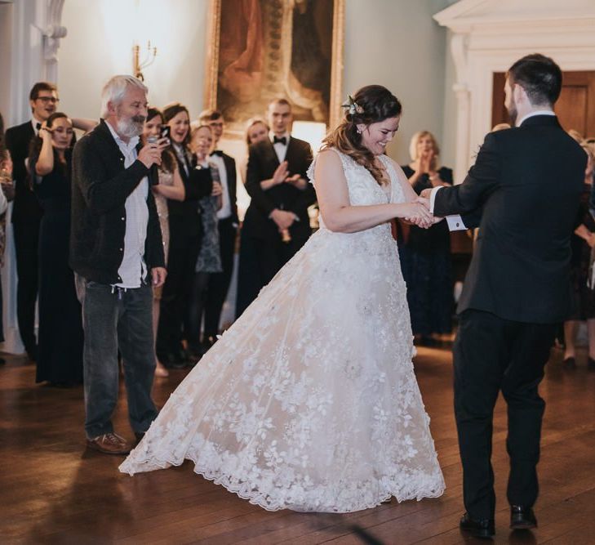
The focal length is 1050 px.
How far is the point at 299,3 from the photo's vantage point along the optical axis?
8.91 meters

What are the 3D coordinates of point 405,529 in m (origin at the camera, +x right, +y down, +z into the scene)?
(0.37, 0.89, 3.65)

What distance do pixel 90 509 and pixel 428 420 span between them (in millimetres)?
1332

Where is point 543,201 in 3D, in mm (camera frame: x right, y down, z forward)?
(791, -228, 3365)

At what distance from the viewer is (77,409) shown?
17.7 feet

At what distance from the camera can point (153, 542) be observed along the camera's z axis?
3434 millimetres

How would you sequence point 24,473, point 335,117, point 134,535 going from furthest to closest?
point 335,117 > point 24,473 > point 134,535

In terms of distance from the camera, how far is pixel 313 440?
3.88 meters

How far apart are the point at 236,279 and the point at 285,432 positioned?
4.50 metres

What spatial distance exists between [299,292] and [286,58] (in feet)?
16.9

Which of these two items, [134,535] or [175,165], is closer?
[134,535]

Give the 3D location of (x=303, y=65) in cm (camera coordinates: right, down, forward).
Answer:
(5, -177, 898)

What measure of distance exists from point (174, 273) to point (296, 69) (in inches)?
117

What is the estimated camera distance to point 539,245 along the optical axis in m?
3.39

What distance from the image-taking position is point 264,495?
151 inches

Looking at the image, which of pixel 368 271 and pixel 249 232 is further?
pixel 249 232

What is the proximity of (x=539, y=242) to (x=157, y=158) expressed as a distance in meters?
1.73

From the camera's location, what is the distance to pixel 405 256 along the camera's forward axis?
8.03 m

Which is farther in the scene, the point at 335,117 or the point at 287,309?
the point at 335,117

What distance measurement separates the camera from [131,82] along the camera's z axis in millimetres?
4434

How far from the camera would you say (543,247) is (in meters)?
3.40

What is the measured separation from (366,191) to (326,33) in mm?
5482

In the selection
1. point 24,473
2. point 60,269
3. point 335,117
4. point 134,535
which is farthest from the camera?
point 335,117
